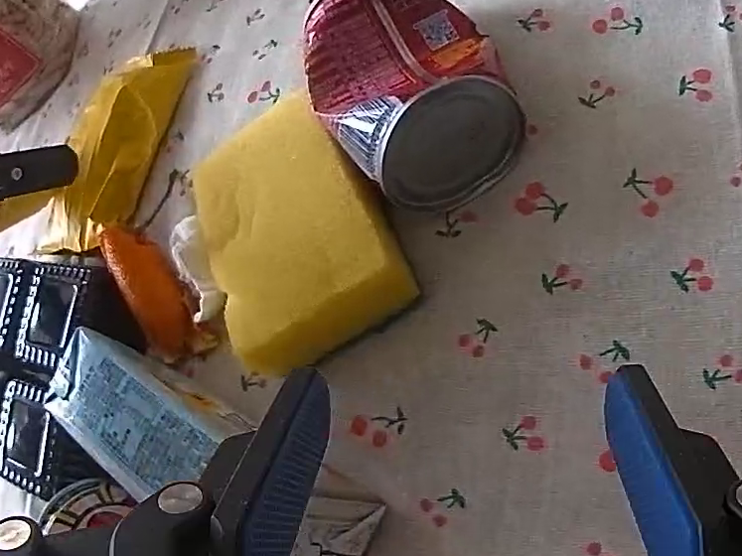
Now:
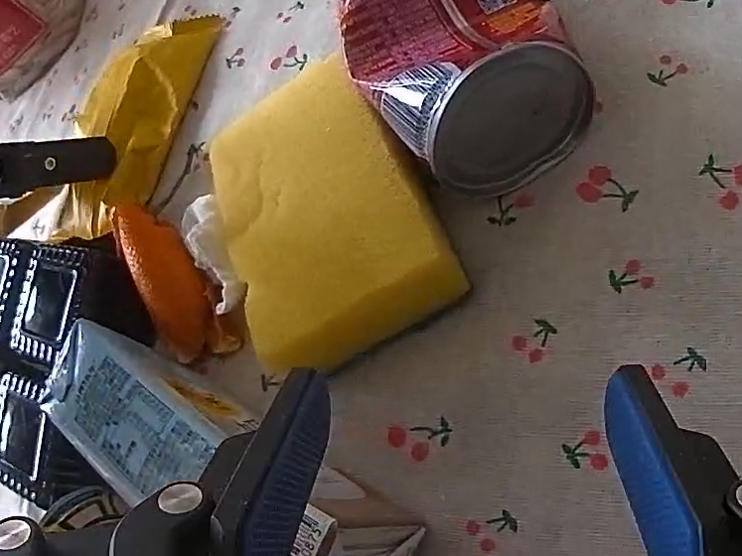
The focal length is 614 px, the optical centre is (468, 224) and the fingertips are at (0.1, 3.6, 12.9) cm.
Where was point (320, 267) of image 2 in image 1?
[288, 278]
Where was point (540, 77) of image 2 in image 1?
[476, 107]
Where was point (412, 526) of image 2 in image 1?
[373, 504]
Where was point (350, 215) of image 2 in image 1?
[314, 232]
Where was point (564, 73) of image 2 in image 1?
[497, 103]
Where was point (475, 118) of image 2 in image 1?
[419, 144]
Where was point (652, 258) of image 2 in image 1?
[580, 262]
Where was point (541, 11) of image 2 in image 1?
[480, 46]
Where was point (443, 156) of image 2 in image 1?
[393, 178]
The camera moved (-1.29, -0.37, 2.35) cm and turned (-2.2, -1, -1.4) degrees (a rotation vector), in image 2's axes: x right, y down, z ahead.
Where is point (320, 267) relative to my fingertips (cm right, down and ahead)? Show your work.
Same point in image 1: (288, 278)
Lens distortion: too large to triangulate
Estimated depth ≈ 16.1 cm
Right of the camera = (x - centre x) × depth / focal length = (320 - 468) × 16.1 / 614 = -3.9 cm
Down from the camera = (y - centre y) × depth / focal length = (267 - 224) × 16.1 / 614 = 1.1 cm
From the fingertips = (right, down, depth) - fingertips = (-3.9, 1.1, 16.1) - (0.1, 3.6, 12.9) = (-4.0, -2.5, 3.2) cm
Is that point where the fingertips would close? no
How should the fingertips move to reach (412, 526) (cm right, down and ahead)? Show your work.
Same point in image 1: (373, 504)
Lens distortion: noticeable, but triangulation still works here
Corrected for the turn = (373, 504) rotated by (2.2, 1, 1.4) degrees = (379, 473)
Disparity in y = 473 - 526 = -53 px
Pixels from centre = 473 - 224 = 249 px
Depth = (focal length × move down - pixels from centre × move ahead) / disparity = (614 × (-0.37) - 249 × 2.35) / (-53) = (-227.18 - 585.15) / (-53) = -812.33 / (-53) = 15.3 cm
Right of the camera ≈ -1.5 cm
Down from the camera ≈ 8.3 cm
From the fingertips = (right, down, depth) - fingertips = (-1.5, 8.3, 15.3) - (0.1, 3.6, 12.9) = (-1.6, 4.7, 2.4) cm
Is that point where the fingertips would close? no
